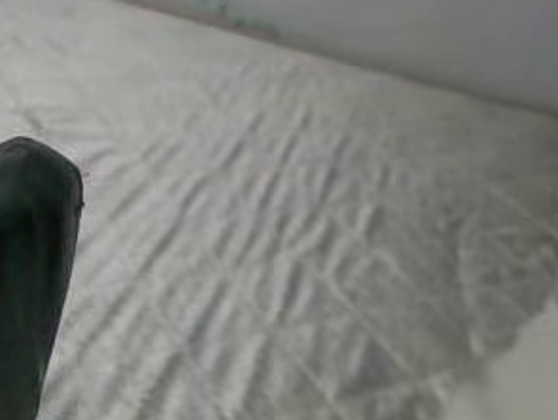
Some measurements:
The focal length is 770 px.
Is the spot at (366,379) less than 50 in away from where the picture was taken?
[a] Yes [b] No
a
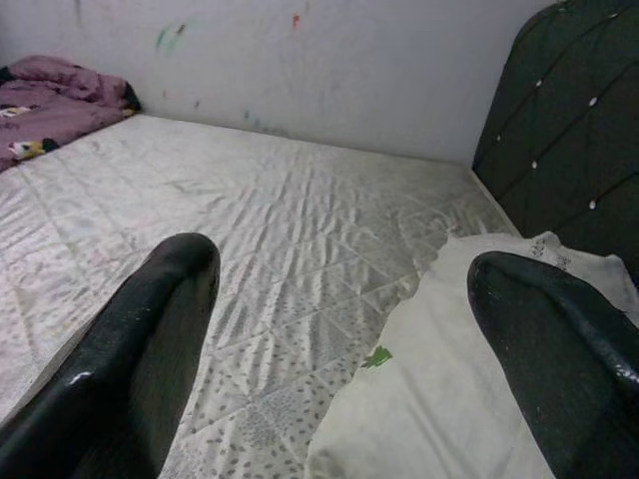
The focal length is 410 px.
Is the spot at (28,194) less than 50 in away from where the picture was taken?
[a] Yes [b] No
a
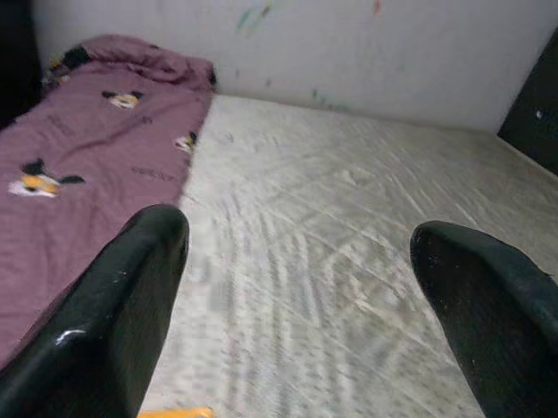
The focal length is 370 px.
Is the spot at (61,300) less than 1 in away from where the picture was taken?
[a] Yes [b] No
b
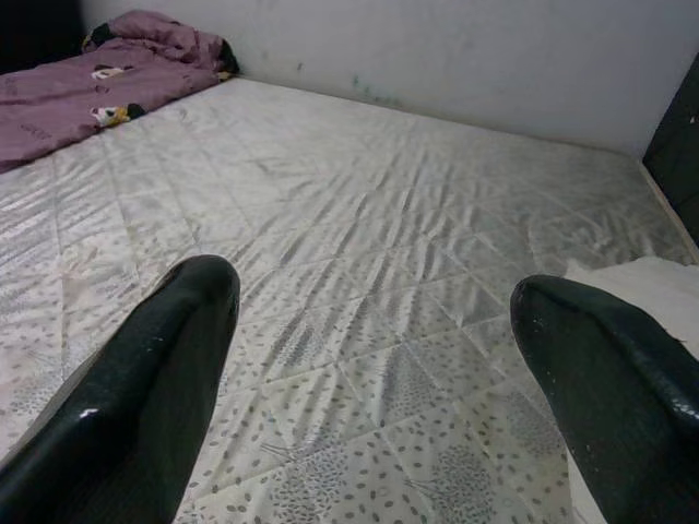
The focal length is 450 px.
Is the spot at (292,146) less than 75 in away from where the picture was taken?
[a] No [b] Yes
b
